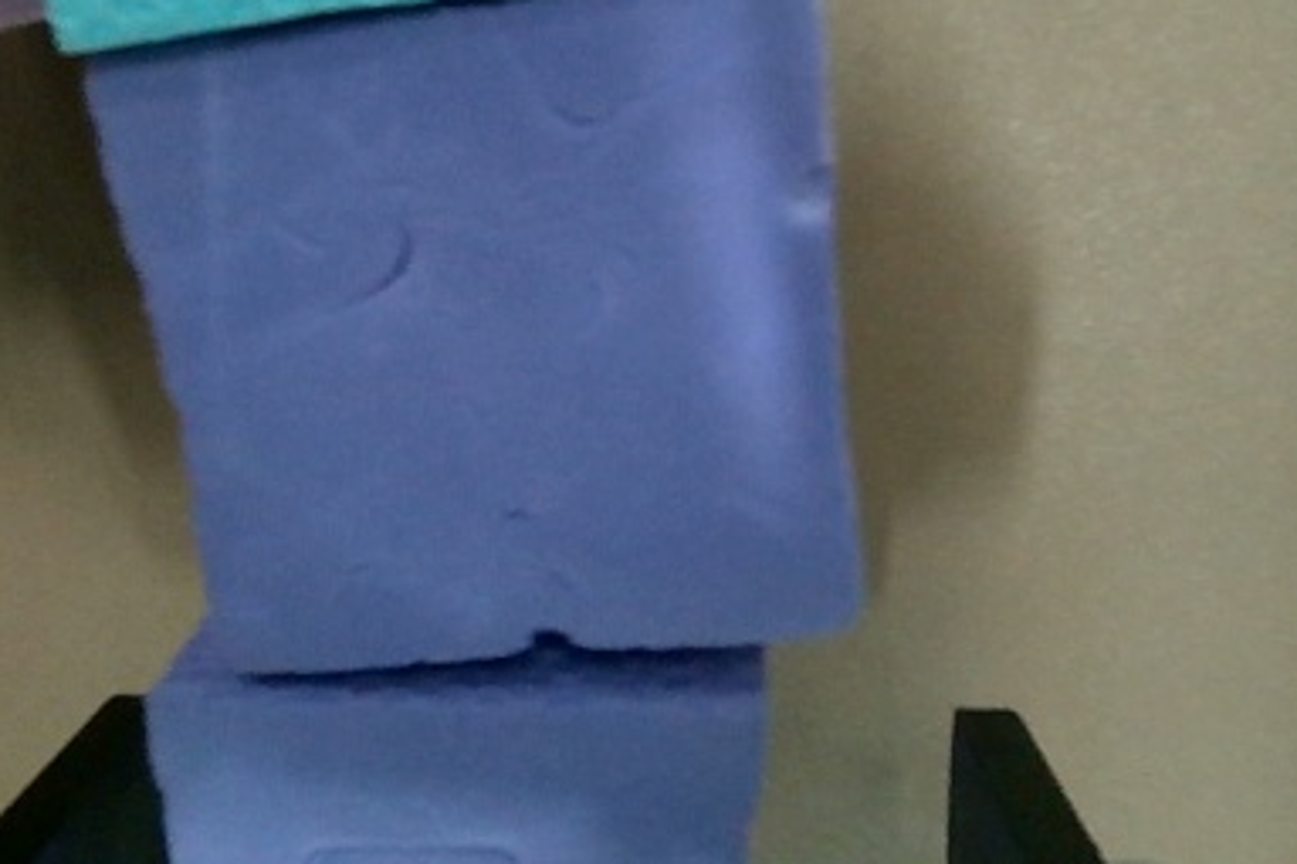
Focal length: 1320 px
how wide the purple block @ (485,262) is? -> roughly 5.7 centimeters
